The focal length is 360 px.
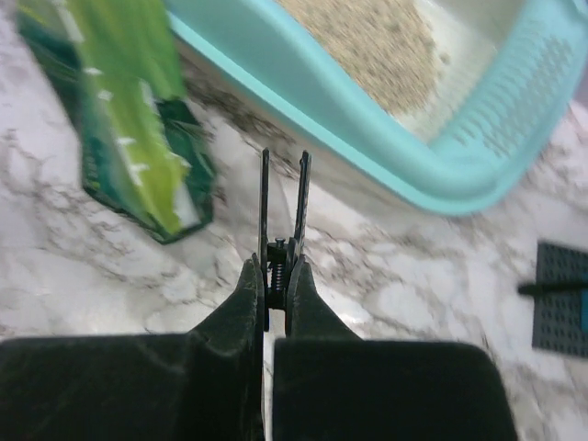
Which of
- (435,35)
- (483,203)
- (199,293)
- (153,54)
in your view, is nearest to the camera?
(153,54)

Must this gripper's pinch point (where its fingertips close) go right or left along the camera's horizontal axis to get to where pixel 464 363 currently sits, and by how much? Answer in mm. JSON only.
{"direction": "right", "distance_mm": 21}

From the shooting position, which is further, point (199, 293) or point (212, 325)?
point (199, 293)

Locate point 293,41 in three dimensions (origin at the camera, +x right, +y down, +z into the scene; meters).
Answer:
(-0.002, -0.144, 0.285)

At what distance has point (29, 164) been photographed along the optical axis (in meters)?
0.396

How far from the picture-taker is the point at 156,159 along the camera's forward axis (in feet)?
0.769

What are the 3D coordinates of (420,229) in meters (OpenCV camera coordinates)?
(0.145, 0.008, 0.423)

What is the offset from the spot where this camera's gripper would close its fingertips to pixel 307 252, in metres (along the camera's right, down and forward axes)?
(0.018, 0.014, 0.255)

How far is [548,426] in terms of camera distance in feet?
1.271

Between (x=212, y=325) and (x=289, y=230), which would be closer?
(x=212, y=325)

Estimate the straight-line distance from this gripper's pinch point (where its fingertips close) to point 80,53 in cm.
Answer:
19.6

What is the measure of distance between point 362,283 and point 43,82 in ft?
1.435

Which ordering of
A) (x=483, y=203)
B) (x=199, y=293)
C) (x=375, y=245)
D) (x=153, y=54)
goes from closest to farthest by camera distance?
(x=153, y=54), (x=483, y=203), (x=199, y=293), (x=375, y=245)

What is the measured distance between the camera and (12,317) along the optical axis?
0.361 m

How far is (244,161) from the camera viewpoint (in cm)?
42.1

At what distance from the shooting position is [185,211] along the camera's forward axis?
251mm

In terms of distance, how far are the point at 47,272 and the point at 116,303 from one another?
0.080 m

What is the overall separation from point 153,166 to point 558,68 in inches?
15.85

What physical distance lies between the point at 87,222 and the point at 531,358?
1.690ft

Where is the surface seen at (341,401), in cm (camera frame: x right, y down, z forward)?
(0.4, 1.5, 3.0)

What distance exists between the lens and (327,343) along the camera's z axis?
0.034 m

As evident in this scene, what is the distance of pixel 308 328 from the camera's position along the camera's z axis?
0.268 feet

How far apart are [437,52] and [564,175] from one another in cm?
22.8

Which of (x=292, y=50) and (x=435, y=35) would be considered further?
(x=435, y=35)

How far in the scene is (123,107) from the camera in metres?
0.232

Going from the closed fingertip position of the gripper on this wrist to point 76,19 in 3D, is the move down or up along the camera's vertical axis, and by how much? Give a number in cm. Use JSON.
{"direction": "up", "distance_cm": 14.9}

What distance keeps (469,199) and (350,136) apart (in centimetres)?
12.5
